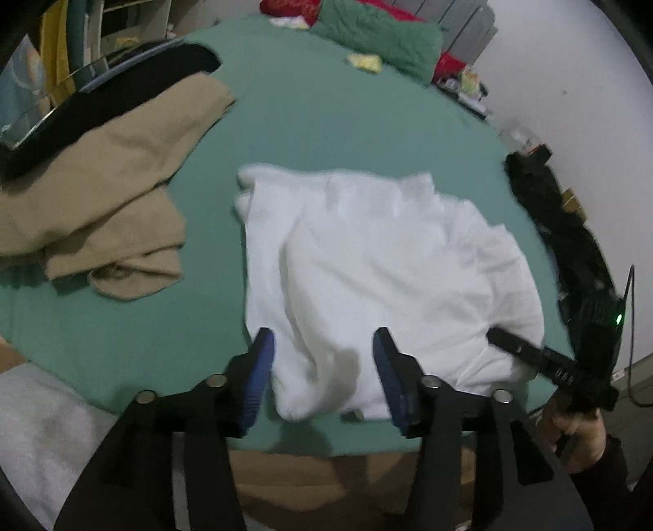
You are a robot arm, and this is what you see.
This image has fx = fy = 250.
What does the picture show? Black gripper jaws face a white cloth on a green-covered bed, with tan clothing to the left and a hand holding a black device at the right.
Does the spot at <529, 245> lie beyond 70 cm of the camera? No
How far is the green bed sheet @ <326, 119> from where the picture was taken, in centimetres? A rough figure will do. Digits only. 34
Work out how far the spot at <487, 181> is from the camera's viewpoint. Measure in centimetres. A rough figure will do. Digits only. 50
checking depth order, the spot at <442, 148> or the large white garment @ <379, 261> nearer the camera? large white garment @ <379, 261>
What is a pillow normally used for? Resting the head on
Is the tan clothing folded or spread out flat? It is loosely folded.
